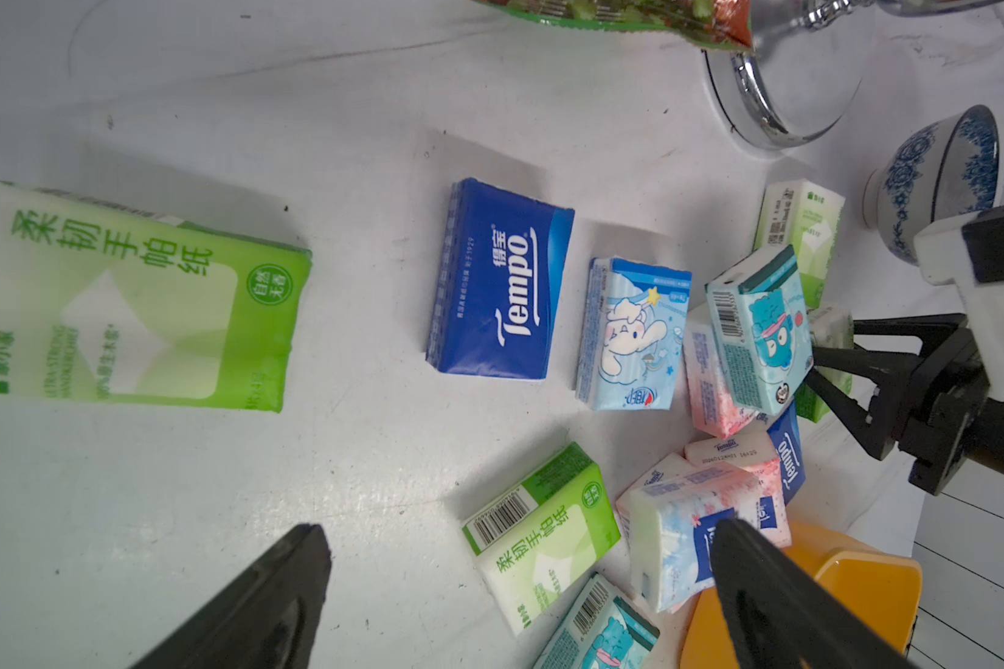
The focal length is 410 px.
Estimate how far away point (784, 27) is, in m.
0.234
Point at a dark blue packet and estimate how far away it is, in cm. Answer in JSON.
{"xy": [500, 281], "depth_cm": 16.6}
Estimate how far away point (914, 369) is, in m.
0.231
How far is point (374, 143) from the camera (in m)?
0.163
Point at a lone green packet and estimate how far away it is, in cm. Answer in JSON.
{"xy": [131, 298], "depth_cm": 11.4}
